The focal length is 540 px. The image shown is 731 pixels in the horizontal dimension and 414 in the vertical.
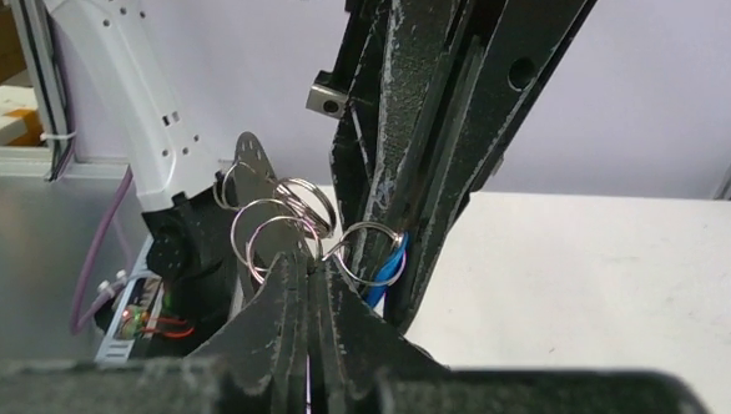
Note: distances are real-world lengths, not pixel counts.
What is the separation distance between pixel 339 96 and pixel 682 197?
84.6cm

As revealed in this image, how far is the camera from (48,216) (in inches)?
25.89

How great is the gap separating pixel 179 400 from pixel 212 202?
1.557ft

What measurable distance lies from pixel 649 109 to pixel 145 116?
68.7cm

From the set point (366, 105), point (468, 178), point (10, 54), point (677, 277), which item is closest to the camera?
point (468, 178)

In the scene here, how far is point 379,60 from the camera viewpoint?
0.186m

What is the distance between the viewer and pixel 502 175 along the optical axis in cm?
84.2

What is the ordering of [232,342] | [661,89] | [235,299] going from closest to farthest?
[232,342] → [235,299] → [661,89]

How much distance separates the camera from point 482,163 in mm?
160

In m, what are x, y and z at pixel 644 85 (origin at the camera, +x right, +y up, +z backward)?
(0.380, 0.167, -0.771)

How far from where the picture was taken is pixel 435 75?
15.8cm

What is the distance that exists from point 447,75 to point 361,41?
5.7 cm

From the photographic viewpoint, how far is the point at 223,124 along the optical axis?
2.539ft

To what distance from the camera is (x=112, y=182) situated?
738 mm

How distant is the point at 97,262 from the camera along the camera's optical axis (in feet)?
1.949

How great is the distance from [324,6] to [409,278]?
607 millimetres

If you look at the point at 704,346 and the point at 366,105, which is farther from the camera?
the point at 704,346

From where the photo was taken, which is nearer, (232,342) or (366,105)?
(232,342)

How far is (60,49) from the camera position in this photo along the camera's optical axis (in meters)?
0.688

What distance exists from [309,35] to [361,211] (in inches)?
22.80

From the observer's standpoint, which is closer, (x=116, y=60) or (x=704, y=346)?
(x=116, y=60)

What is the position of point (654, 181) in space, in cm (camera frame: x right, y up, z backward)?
(44.2, 4.0, -86.8)

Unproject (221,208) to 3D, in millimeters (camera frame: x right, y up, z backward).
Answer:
(-136, -2, -494)
